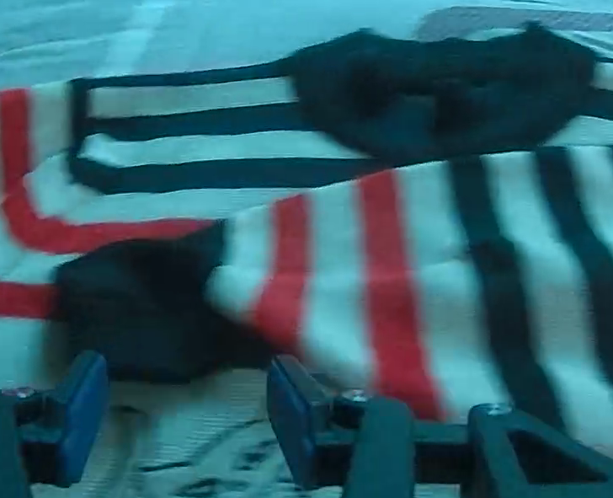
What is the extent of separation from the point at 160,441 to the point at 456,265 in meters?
0.115

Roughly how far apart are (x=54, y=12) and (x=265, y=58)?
206mm

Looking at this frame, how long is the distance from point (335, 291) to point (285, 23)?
21.1 centimetres

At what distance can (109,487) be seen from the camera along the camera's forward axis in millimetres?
179

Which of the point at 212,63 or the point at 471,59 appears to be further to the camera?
the point at 212,63

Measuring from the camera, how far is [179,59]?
1.160 feet

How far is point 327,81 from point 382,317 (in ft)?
0.473

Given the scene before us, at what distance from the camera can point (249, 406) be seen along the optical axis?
19.5cm

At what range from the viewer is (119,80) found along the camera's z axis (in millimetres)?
320

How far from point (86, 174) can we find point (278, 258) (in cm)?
11.3

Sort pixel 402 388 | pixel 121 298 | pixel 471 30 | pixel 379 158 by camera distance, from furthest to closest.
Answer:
pixel 471 30, pixel 379 158, pixel 121 298, pixel 402 388

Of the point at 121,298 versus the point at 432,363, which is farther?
the point at 121,298

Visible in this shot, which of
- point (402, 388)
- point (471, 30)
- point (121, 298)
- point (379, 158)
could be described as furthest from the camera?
point (471, 30)

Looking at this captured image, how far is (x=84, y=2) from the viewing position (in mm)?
428

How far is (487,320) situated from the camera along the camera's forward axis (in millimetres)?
195

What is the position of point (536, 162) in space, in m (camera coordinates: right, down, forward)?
(0.096, -0.034, 0.245)

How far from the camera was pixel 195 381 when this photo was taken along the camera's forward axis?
0.204 meters

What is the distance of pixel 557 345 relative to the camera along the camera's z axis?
18.8cm

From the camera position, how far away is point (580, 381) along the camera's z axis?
0.177 metres

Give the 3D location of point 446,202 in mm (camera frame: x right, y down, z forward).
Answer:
(55, -17, 238)

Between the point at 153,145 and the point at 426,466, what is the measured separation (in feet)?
0.778

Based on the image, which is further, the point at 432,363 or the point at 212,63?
the point at 212,63

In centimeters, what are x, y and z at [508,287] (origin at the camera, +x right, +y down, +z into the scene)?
(6.7, 1.3, 20.0)
